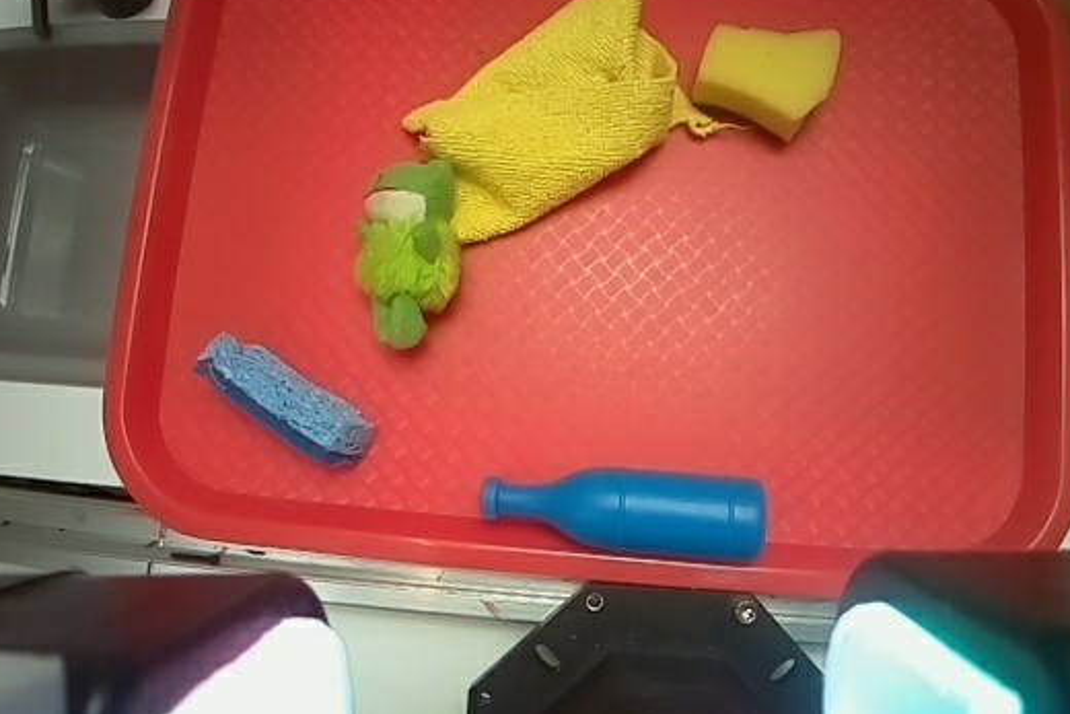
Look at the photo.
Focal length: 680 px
Query: Give the true size of the blue toy bottle at 634,511 along its longest axis. No need to be exact.
Result: 113 mm
Query: open gripper how much for the blue toy bottle at 634,511? No need to be exact.
Result: 31 mm
Query: Report the longest visible dimension of the blue sponge at 284,398. No need to be exact.
Result: 79 mm
Query: Give me the width of the green plush toy at 408,252, please. No need to be exact.
Result: 41 mm
Query: The blue sponge at 284,398 — depth? No need to be exact.
Result: 279 mm
Query: Report the point-to-point distance between the blue toy bottle at 634,511 and the grey sink at 27,210. No need to be exact.
Result: 328 mm
Query: how long is the green plush toy at 408,252 actually, not in the image
No need to be exact.
Result: 77 mm
Query: open gripper how much for the blue sponge at 284,398? No need to be exact.
Result: 26 mm
